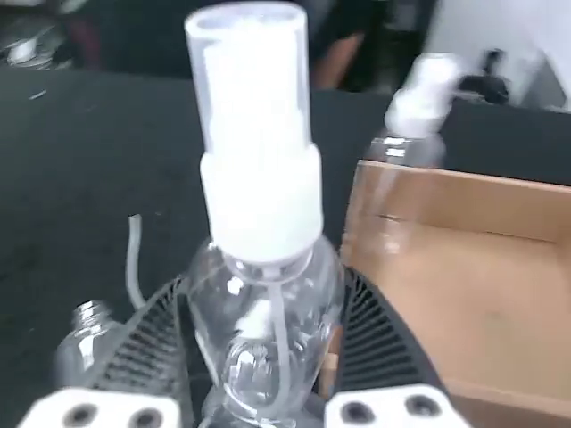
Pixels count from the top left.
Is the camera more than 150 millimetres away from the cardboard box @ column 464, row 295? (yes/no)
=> Yes.
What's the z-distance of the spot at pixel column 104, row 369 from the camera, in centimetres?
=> Approximately 8.0 centimetres.
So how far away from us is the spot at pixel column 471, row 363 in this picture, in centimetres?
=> Approximately 22.7 centimetres.
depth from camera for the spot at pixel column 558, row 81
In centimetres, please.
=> Approximately 103.4 centimetres.
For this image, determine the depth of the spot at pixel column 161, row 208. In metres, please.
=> Approximately 0.308 metres.
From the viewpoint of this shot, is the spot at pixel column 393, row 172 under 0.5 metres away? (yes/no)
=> Yes.
